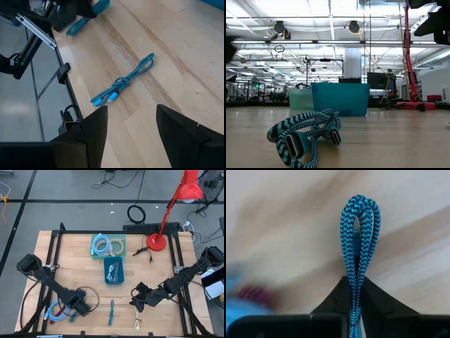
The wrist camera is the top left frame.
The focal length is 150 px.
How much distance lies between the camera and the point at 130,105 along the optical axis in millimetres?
274

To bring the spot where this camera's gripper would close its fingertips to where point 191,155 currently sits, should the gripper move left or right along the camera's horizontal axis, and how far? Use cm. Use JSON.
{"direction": "right", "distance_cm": 2.1}

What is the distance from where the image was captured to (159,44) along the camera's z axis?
25.8 centimetres

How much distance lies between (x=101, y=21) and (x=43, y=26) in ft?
0.923

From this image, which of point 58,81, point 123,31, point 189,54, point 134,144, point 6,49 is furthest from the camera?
point 6,49

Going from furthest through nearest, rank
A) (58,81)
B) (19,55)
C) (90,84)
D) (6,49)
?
(6,49)
(19,55)
(58,81)
(90,84)

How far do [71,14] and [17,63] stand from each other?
492 millimetres

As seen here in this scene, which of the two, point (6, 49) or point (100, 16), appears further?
point (6, 49)

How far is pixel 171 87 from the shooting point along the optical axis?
0.231 meters

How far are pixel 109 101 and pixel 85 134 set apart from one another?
0.766 feet

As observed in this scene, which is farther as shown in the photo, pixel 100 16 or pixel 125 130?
pixel 100 16

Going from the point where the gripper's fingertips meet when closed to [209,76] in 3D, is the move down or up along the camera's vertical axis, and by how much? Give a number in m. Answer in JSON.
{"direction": "up", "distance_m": 0.029}

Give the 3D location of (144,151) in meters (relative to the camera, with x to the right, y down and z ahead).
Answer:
(0.052, 0.107, 0.238)

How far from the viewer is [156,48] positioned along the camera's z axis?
262 millimetres

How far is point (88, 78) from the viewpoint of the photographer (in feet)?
1.211

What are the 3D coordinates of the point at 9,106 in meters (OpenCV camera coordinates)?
(-1.935, 0.426, 2.879)

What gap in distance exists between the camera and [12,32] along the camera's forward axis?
3.907 m

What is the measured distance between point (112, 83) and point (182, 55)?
5.64 inches

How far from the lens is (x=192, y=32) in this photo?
225 mm

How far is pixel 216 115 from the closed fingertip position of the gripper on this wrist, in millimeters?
143

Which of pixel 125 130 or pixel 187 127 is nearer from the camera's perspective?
pixel 187 127

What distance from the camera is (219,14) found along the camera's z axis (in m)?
0.206

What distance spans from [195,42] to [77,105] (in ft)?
0.929

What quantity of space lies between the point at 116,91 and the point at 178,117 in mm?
210

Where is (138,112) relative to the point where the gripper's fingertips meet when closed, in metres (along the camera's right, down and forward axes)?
(0.033, 0.029, 0.151)

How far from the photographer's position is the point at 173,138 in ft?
0.257

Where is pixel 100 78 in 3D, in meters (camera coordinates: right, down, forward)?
(-0.024, -0.013, 0.338)
